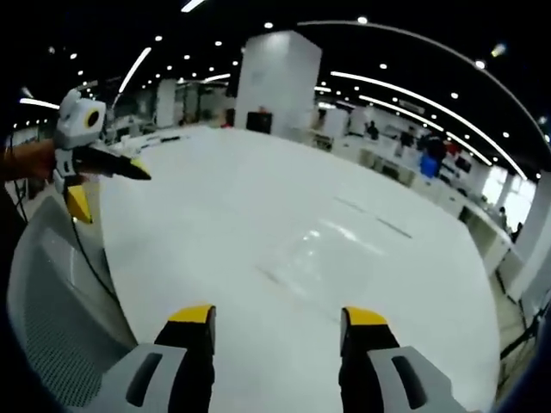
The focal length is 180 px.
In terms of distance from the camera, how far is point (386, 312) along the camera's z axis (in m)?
0.224

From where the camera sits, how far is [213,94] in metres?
3.961

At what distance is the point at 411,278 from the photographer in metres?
0.290

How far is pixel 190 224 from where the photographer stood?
1.090 ft

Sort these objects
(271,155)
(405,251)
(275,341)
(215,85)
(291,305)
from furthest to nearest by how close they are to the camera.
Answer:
(215,85) > (271,155) > (405,251) > (291,305) > (275,341)

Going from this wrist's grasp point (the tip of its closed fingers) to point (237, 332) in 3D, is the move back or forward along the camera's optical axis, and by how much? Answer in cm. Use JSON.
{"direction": "forward", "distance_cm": 5.7}

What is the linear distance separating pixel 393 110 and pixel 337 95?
1.764m

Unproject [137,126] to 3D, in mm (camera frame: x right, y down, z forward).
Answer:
(-3878, -2557, 3506)

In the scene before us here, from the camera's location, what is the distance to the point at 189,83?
3.656 m

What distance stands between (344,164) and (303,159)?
0.260 meters

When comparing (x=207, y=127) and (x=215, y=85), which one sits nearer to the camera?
(x=207, y=127)

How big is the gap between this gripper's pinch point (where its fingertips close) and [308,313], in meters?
0.123

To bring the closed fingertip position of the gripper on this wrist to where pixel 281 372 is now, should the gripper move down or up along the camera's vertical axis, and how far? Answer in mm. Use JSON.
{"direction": "down", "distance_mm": 117}

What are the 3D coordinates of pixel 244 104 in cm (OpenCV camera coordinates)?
(-53.2, -188.6, 256.7)

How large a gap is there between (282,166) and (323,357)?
0.648 m

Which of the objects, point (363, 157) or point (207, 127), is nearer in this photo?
point (207, 127)

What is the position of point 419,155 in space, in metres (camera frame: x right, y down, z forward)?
(1.871, -0.824, 1.730)

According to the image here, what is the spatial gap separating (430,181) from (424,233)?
72.84 inches

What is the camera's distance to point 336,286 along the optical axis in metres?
0.266

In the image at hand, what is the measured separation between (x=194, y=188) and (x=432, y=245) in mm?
725

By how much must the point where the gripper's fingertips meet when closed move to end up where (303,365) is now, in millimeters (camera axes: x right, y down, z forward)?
(20, 114, 31)

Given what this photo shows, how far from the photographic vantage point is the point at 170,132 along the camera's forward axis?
46.08 inches

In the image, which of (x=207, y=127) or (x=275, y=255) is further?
(x=207, y=127)

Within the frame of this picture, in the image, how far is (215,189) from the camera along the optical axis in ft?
1.521

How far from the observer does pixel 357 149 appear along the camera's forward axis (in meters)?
2.009

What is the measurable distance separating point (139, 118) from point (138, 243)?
563.9 centimetres

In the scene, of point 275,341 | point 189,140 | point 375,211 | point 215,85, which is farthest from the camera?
point 215,85
